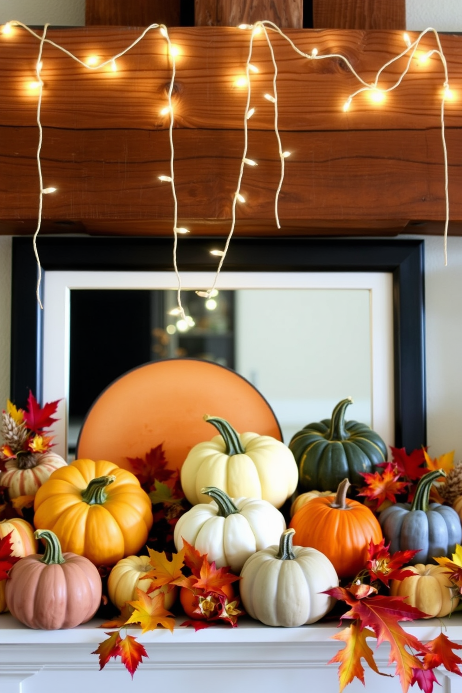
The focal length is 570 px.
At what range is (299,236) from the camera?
115cm

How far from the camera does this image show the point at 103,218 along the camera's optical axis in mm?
1003

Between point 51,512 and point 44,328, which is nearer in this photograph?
point 51,512

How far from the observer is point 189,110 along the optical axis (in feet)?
3.31

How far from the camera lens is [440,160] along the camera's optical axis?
102cm

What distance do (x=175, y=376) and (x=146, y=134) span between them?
0.45m

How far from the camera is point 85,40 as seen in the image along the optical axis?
100cm

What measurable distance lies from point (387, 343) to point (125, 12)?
0.81 m

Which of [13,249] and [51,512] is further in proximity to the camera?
[13,249]

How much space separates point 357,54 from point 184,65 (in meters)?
0.31

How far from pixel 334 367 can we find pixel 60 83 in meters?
0.74

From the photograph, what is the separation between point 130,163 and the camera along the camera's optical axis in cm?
101

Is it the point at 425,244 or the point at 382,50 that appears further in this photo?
the point at 425,244

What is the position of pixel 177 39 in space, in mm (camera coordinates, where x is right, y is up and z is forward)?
(-94, 538, 1001)

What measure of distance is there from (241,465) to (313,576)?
22 centimetres

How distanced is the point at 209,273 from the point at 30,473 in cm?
50

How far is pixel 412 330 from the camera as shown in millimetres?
1146

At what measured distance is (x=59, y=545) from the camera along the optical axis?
78 cm

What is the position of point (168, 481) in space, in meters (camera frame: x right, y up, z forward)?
(-0.12, -0.25, 1.06)

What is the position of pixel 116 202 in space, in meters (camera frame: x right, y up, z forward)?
(-0.20, 0.25, 1.00)

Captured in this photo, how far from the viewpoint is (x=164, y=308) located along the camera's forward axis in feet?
3.83
